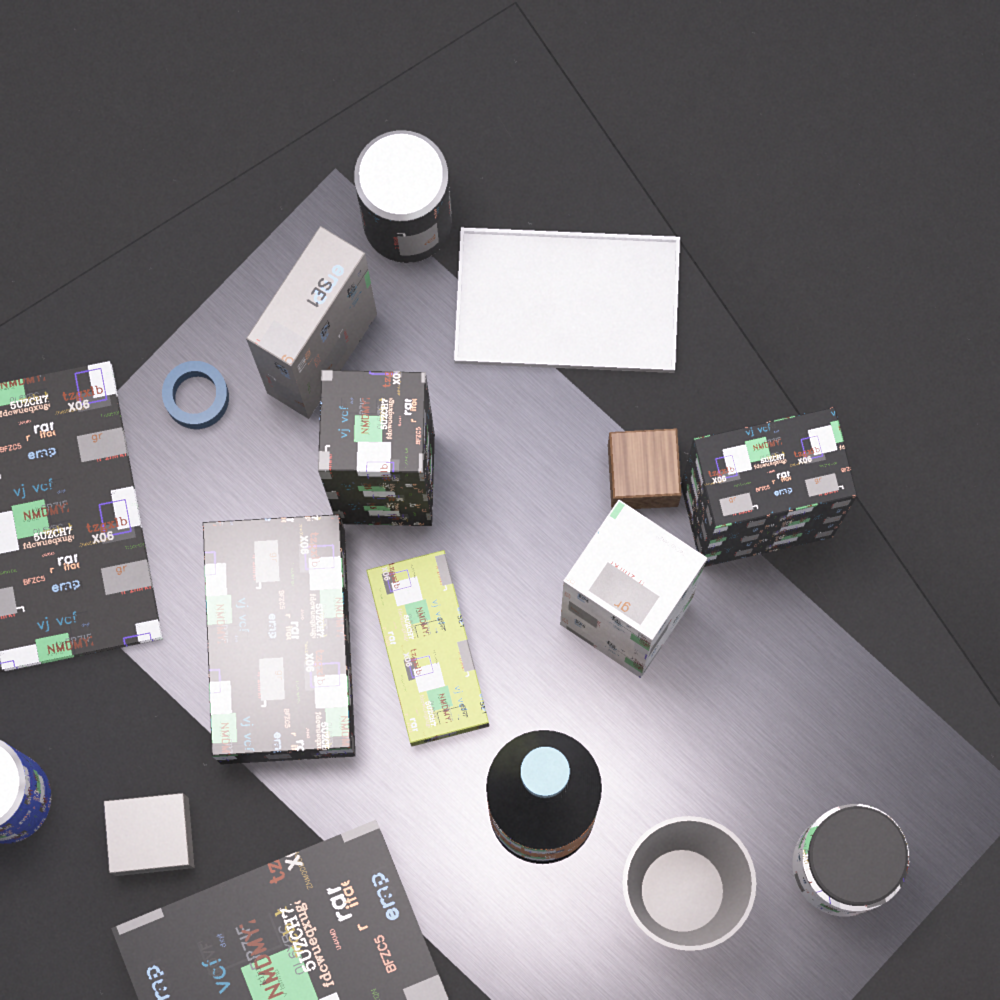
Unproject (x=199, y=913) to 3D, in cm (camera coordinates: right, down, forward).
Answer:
(-21.1, 29.1, 211.6)

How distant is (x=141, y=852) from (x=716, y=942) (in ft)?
1.339

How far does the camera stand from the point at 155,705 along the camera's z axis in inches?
85.36

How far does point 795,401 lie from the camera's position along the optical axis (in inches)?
111.72

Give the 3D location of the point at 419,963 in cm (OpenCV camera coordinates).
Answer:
(-5.6, 32.5, 210.9)

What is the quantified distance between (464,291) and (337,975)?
0.507 meters

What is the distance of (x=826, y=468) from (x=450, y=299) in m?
0.347

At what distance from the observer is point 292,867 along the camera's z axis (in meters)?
2.122

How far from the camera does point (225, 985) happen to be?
2107mm

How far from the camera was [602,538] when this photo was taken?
198.0cm

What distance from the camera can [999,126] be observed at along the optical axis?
9.466 feet

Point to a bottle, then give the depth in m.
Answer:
[543, 796], 1.861 m

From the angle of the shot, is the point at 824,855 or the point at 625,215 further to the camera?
the point at 625,215

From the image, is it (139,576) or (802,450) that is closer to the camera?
(802,450)

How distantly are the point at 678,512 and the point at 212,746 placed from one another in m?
0.379

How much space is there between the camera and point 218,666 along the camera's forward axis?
2.109m

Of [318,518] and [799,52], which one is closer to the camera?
[318,518]

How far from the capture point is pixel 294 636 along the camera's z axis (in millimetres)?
2112
